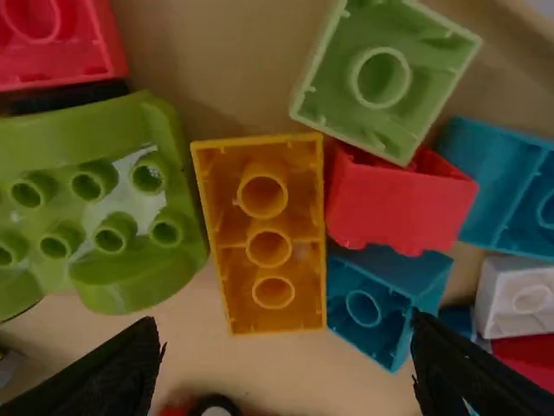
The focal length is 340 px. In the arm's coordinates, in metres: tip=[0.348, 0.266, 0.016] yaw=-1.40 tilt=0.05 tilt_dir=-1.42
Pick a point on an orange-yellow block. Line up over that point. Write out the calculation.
Orange-yellow block: at (269, 235)
Spot straight below the gripper: (283, 301)
Offset right in the image ~ -0.004 m
Offset up in the image ~ 0.020 m
Image right, in the arm's axes = (cos(yaw), sin(yaw)) = (cos(-1.40), sin(-1.40)) = (0.170, -0.985)
Image up, in the arm's axes = (-sin(yaw), cos(yaw)) = (0.985, 0.170)
Move = offset right * image right + offset up * image up = -0.004 * (0.170, -0.985) + 0.020 * (0.985, 0.170) = (0.019, 0.007) m
New position = tip + move = (0.348, 0.266) + (0.019, 0.007) = (0.367, 0.273) m
Length of the move = sqrt(0.019**2 + 0.007**2) = 0.02025 m
Lined up already (within 0.02 m)? 0.02025 >= 0.02, so no
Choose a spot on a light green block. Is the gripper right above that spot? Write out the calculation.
Light green block: at (385, 78)
Spot straight below the gripper: (283, 301)
Offset right in the image ~ 0.026 m
Offset up in the image ~ 0.066 m
Image right, in the arm's axes = (cos(yaw), sin(yaw)) = (cos(-1.40), sin(-1.40)) = (0.170, -0.985)
Image up, in the arm's axes = (-sin(yaw), cos(yaw)) = (0.985, 0.170)
Move = offset right * image right + offset up * image up = 0.026 * (0.170, -0.985) + 0.066 * (0.985, 0.170) = (0.069, -0.014) m
New position = tip + move = (0.348, 0.266) + (0.069, -0.014) = (0.417, 0.252) m
Length of the move = sqrt(0.069**2 + (-0.014)**2) = 0.070 m
Lined up (within 0.02 m)? 0.070 >= 0.02, so no
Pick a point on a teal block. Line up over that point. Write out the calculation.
Teal block: at (368, 295)
Spot straight below the gripper: (283, 301)
Offset right in the image ~ 0.030 m
Offset up in the image ~ -0.005 m
Image right, in the arm's axes = (cos(yaw), sin(yaw)) = (cos(-1.40), sin(-1.40)) = (0.170, -0.985)
Image up, in the arm's axes = (-sin(yaw), cos(yaw)) = (0.985, 0.170)
Move = offset right * image right + offset up * image up = 0.030 * (0.170, -0.985) + (-0.005) * (0.985, 0.170) = (0.000, -0.030) m
New position = tip + move = (0.348, 0.266) + (0.000, -0.030) = (0.348, 0.236) m
Length of the move = sqrt(0.000**2 + (-0.030)**2) = 0.030 m
Lined up already (within 0.02 m)? 0.030 >= 0.02, so no
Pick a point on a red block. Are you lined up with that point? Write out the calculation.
Red block: at (394, 204)
Spot straight below the gripper: (283, 301)
Offset right in the image ~ 0.027 m
Offset up in the image ~ 0.037 m
Image right, in the arm's axes = (cos(yaw), sin(yaw)) = (cos(-1.40), sin(-1.40)) = (0.170, -0.985)
Image up, in the arm's axes = (-sin(yaw), cos(yaw)) = (0.985, 0.170)
Move = offset right * image right + offset up * image up = 0.027 * (0.170, -0.985) + 0.037 * (0.985, 0.170) = (0.041, -0.020) m
New position = tip + move = (0.348, 0.266) + (0.041, -0.020) = (0.389, 0.246) m
Length of the move = sqrt(0.041**2 + (-0.020)**2) = 0.046 m
Lined up (within 0.02 m)? 0.046 >= 0.02, so no
